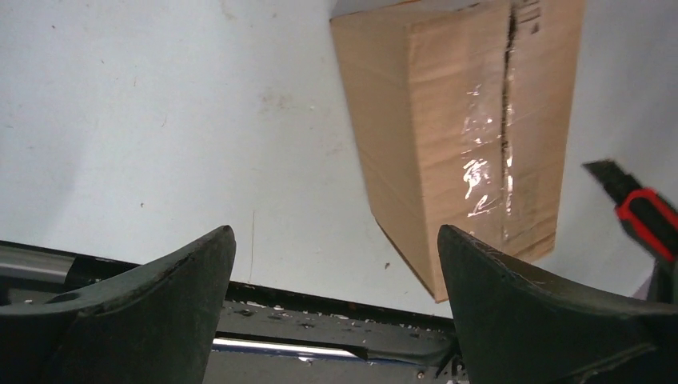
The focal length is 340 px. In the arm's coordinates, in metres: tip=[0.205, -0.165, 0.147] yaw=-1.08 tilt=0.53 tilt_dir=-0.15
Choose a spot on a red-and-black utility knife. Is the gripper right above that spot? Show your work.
Red-and-black utility knife: pixel (646, 214)
Spot straight below the gripper: (277, 138)
Error right in the image ≈ 0.233 m
Error up in the image ≈ -0.039 m
Image right, in the arm's axes = (cos(yaw), sin(yaw)) = (cos(-1.08), sin(-1.08)) = (0.471, -0.882)
Image up, in the arm's axes = (-sin(yaw), cos(yaw)) = (0.882, 0.471)
Move = error right × image right + error up × image up = 0.233 × (0.471, -0.882) + (-0.039) × (0.882, 0.471) = (0.075, -0.224) m
New position = tip + move = (0.205, -0.165) + (0.075, -0.224) = (0.280, -0.389) m
Distance to move = √(0.075² + (-0.224)²) = 0.236 m
Lined up (within 0.02 m)? 0.236 ≥ 0.02, so no
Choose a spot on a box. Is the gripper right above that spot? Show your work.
Box: pixel (450, 88)
Spot straight below the gripper: (277, 138)
Error right in the image ≈ 0.066 m
Error up in the image ≈ 0.053 m
Image right, in the arm's axes = (cos(yaw), sin(yaw)) = (cos(-1.08), sin(-1.08)) = (0.471, -0.882)
Image up, in the arm's axes = (-sin(yaw), cos(yaw)) = (0.882, 0.471)
Move = error right × image right + error up × image up = 0.066 × (0.471, -0.882) + 0.053 × (0.882, 0.471) = (0.078, -0.033) m
New position = tip + move = (0.205, -0.165) + (0.078, -0.033) = (0.283, -0.198) m
Distance to move = √(0.078² + (-0.033)²) = 0.085 m
Lined up (within 0.02 m)? 0.085 ≥ 0.02, so no
